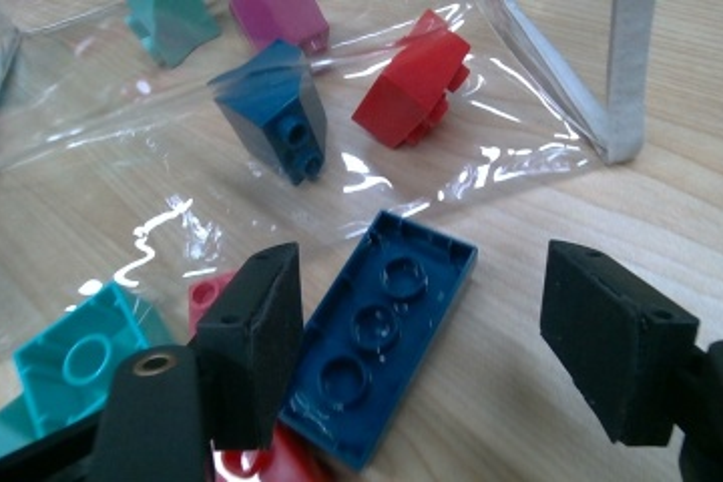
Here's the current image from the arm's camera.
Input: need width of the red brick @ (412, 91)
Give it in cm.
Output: 2.2 centimeters
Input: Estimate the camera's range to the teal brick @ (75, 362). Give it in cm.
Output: 11.6 centimeters
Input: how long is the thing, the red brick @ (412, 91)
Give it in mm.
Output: 41 millimeters
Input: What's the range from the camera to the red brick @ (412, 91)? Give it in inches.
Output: 5.1 inches
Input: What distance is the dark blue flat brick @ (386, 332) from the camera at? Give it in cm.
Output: 11.8 centimeters
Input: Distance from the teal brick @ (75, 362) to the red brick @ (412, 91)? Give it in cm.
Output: 12.1 centimeters
